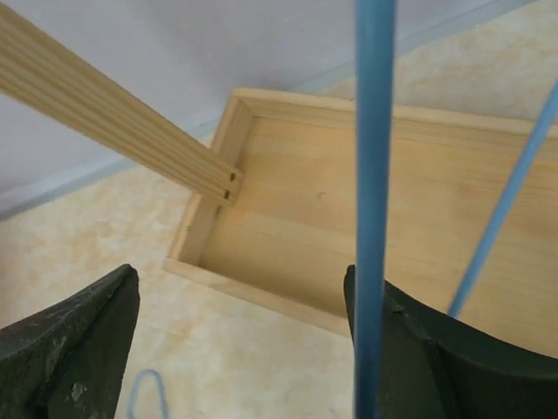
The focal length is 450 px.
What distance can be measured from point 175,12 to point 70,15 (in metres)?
0.106

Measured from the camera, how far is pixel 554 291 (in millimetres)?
406

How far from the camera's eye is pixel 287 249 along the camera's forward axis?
505 millimetres

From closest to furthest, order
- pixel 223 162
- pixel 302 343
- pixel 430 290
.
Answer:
pixel 430 290 < pixel 302 343 < pixel 223 162

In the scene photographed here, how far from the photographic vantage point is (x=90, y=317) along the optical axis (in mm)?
101

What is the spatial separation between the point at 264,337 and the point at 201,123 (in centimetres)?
30.9

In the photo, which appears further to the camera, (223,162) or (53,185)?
(53,185)

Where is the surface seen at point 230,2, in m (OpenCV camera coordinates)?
(-0.052, -0.218, 0.468)

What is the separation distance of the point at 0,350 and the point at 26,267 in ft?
2.175

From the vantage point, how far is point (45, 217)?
0.665m

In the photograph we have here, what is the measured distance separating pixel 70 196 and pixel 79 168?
0.045 metres

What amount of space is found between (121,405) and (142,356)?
0.062 meters

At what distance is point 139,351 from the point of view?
21.14 inches

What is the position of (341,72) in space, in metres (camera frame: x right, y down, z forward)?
(0.079, -0.173, 0.569)

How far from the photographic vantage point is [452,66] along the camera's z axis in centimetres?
51.3

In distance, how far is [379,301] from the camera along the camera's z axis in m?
0.115

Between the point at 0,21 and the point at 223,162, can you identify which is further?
the point at 223,162

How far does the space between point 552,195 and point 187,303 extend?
40.4 centimetres

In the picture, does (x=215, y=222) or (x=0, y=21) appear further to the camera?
(x=215, y=222)

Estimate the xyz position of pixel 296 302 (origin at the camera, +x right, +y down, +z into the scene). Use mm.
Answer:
(16, 90, 433)

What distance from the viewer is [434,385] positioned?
0.265 feet

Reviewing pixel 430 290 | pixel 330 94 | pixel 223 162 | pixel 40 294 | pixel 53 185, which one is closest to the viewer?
pixel 430 290

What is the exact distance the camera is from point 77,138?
61.1 centimetres
